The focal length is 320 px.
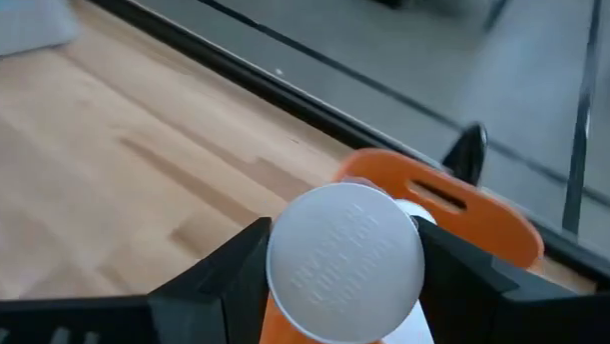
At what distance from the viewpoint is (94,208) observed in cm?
27.1

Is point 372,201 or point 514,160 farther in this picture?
point 514,160

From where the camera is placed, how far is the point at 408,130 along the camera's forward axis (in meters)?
1.64

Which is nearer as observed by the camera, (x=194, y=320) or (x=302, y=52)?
(x=194, y=320)

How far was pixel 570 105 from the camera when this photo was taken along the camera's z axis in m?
2.04

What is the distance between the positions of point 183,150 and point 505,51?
271.1 cm

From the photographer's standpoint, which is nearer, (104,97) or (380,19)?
(104,97)

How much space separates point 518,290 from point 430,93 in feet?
6.52

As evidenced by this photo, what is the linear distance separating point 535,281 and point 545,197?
5.984 ft

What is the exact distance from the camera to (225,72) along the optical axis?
40.1 cm

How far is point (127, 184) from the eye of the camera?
0.29 metres

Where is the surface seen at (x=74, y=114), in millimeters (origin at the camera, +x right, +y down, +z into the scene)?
(-231, -58, 329)

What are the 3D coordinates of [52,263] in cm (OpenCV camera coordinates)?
(-18.6, 6.7, 24.1)

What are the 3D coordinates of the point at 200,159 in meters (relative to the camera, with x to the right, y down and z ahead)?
(-0.102, -0.012, 0.318)

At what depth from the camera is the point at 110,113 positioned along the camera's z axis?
1.104 feet

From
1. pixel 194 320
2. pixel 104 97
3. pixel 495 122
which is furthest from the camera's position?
pixel 495 122

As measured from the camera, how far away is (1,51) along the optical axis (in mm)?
356

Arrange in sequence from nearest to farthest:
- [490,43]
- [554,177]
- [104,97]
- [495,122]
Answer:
1. [104,97]
2. [554,177]
3. [495,122]
4. [490,43]

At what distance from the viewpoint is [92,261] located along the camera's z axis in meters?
0.24

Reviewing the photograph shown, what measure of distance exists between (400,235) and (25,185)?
321 mm

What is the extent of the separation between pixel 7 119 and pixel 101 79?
93mm

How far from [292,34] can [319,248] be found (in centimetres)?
211.3

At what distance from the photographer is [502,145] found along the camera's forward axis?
1690 mm
